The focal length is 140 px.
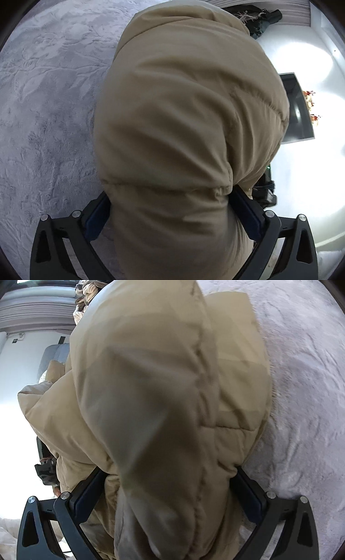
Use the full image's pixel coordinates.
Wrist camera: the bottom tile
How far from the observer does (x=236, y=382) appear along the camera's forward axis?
0.262 ft

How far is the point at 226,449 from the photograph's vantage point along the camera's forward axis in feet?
0.266

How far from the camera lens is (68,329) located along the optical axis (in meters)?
1.321

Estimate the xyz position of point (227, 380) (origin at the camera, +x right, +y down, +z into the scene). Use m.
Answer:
(0.034, -0.025, 0.080)

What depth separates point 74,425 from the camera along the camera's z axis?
9.1 cm

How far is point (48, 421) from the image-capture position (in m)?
0.086

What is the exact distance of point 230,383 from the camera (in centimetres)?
8.0

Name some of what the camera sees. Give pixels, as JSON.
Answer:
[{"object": "jacket", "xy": [152, 402]}, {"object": "bed cover", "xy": [308, 383]}]

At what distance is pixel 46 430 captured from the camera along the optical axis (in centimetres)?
8.6

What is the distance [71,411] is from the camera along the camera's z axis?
9.4 centimetres
